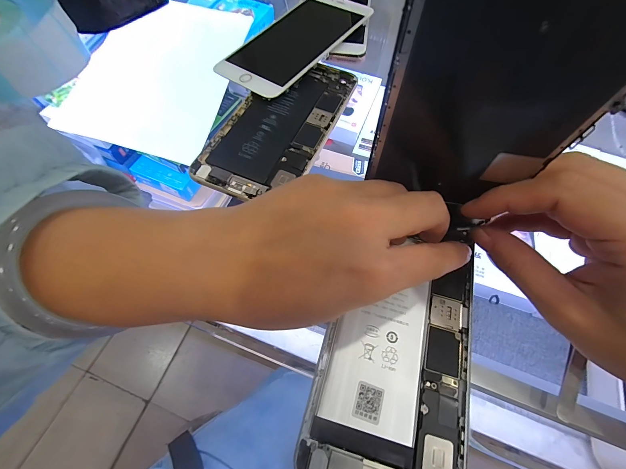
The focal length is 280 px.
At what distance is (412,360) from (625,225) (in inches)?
4.09

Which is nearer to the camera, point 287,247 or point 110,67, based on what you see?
point 287,247

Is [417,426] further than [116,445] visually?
No

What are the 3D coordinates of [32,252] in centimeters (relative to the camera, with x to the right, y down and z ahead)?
(-11.5, 0.8, 11.6)

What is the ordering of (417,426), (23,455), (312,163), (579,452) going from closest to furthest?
(417,426), (312,163), (579,452), (23,455)

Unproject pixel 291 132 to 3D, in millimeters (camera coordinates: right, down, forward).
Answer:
(-17, -80, 220)

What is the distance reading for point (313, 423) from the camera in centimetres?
13.4

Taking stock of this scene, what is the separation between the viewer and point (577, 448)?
0.364 metres

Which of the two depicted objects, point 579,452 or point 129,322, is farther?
point 579,452

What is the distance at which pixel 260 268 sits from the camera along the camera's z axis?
11.4 cm

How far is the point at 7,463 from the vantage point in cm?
82.5

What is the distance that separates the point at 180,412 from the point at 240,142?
1.073 metres

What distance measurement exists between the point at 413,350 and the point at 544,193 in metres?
0.097

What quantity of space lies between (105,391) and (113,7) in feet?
3.378

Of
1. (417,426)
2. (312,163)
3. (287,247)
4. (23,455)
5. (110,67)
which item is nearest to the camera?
(287,247)

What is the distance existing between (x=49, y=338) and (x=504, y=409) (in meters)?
0.497

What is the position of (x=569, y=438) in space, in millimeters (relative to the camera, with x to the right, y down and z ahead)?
(347, 276, 369)

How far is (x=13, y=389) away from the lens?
0.121 metres

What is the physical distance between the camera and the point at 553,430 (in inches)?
14.70

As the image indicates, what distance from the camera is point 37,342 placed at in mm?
118

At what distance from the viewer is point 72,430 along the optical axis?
0.818 metres

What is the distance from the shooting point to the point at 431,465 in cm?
12.7

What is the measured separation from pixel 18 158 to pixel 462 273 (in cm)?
23.9
